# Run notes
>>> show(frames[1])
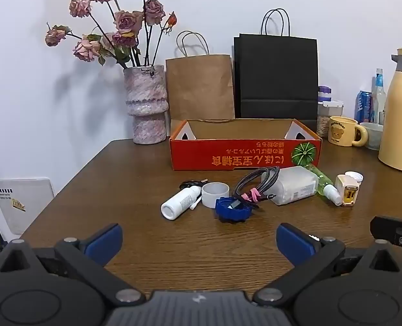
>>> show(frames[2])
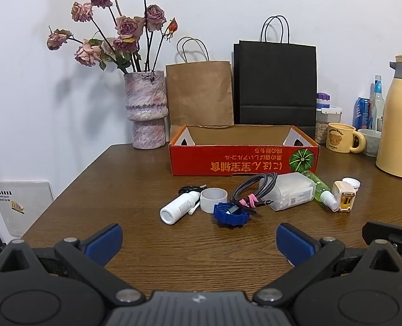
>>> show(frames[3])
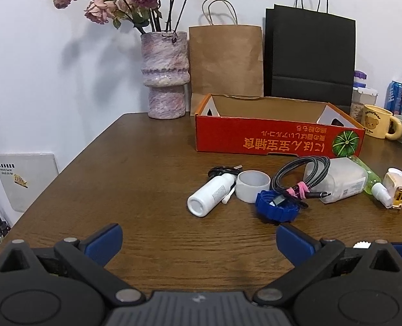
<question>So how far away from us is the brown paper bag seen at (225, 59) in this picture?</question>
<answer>63.0 cm or so.</answer>
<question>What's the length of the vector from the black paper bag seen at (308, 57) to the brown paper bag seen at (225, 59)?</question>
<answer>~23.1 cm</answer>
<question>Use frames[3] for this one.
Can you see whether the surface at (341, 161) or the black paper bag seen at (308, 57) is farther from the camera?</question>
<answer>the black paper bag seen at (308, 57)</answer>
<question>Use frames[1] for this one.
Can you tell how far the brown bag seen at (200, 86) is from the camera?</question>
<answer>Looks like 73.3 cm.</answer>
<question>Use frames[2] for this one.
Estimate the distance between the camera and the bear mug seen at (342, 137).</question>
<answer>I'd say 65.7 cm.</answer>
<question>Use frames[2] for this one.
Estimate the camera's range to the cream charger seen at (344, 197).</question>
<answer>The cream charger seen at (344, 197) sits about 36.0 cm away.</answer>
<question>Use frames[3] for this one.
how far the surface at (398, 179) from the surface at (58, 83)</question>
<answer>~98.1 cm</answer>
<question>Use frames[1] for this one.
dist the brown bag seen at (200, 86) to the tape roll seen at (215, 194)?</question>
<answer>Roughly 45.9 cm in a straight line.</answer>
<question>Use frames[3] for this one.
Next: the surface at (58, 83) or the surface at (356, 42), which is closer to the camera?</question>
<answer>Should be the surface at (356, 42).</answer>
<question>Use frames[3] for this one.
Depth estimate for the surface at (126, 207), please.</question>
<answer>Roughly 30.6 cm.</answer>
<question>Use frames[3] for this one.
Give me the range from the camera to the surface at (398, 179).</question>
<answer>The camera is 27.5 cm from the surface at (398, 179).</answer>
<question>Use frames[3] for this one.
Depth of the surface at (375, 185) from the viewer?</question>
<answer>About 29.5 cm from the camera.</answer>
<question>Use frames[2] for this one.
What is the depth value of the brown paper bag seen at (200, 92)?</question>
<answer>Looks like 74.3 cm.</answer>
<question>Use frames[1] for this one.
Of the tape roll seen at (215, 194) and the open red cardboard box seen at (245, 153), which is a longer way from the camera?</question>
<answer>The open red cardboard box is farther.</answer>
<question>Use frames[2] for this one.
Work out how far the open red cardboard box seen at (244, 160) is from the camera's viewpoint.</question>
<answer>Roughly 51.5 cm from the viewpoint.</answer>
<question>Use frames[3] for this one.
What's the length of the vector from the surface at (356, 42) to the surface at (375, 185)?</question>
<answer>Roughly 61.3 cm.</answer>
